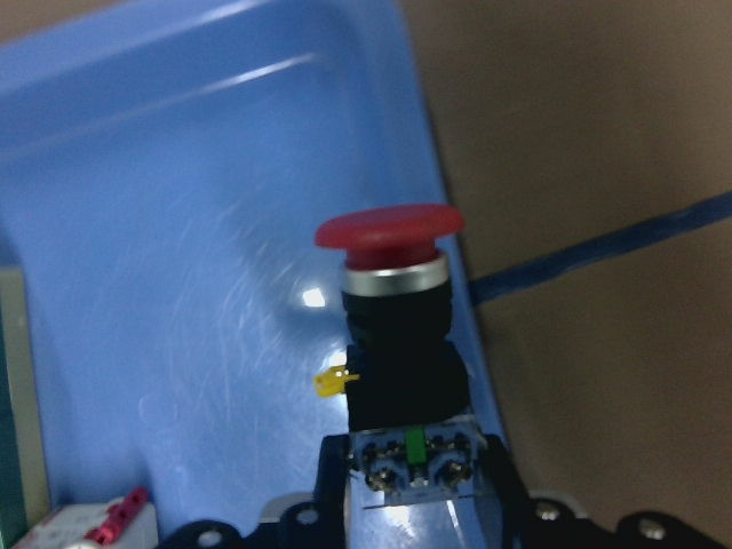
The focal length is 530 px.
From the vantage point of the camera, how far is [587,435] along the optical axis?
0.227 m

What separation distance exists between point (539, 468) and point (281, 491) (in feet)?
0.368

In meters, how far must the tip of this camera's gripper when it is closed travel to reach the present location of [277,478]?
0.090

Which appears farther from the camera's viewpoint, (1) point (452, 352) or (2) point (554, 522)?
(1) point (452, 352)

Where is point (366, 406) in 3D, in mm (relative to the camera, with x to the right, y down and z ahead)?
(-1, 34, 135)

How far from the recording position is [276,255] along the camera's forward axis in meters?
0.218

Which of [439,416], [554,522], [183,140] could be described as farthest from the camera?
[183,140]

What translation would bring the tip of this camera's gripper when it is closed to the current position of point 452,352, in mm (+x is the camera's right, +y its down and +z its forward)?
(10, -38, -21)

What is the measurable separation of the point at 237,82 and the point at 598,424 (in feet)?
0.680

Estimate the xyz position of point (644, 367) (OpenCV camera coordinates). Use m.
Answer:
(0.115, 0.040, 0.223)

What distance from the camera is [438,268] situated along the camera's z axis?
0.131 m

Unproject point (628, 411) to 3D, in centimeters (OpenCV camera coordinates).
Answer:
(10.9, 5.9, 22.5)

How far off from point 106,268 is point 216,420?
0.257 feet

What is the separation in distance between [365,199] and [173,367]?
107 mm

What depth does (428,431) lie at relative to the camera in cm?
13.6

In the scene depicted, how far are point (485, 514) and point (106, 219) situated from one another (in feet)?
0.591

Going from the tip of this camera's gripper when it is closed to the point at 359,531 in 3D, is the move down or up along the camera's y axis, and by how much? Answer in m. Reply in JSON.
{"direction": "down", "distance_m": 0.053}

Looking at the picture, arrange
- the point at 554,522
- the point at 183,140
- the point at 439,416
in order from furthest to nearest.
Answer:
1. the point at 183,140
2. the point at 439,416
3. the point at 554,522

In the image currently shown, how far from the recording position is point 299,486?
22.8cm

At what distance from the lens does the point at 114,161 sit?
0.705 ft

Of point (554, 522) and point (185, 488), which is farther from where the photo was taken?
point (185, 488)

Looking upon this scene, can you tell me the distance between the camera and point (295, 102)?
214 millimetres

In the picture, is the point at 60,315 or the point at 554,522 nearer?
the point at 554,522

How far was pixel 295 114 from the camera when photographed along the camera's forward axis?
214mm

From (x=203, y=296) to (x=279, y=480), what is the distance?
0.086 meters

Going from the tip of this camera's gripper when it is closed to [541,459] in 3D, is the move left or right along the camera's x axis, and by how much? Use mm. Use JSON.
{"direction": "right", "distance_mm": 62}

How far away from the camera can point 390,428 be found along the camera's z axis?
0.134m
